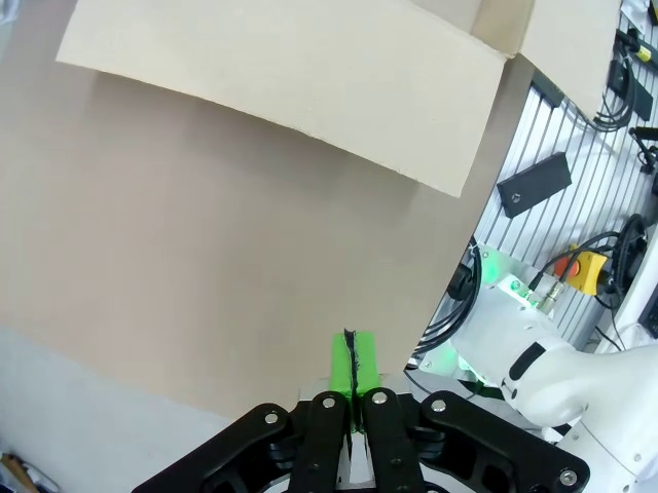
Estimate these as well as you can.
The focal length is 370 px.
(1) Camera-to-spot at pixel (499, 219) range?
Solution: 55.2 cm
(2) Along the viewing direction, how far away is the spot at pixel (384, 89)?
Solution: 25.0 cm
(3) Could you work out the distance between the spot at pixel (499, 219) and the spot at pixel (190, 305)?
Solution: 46.7 cm
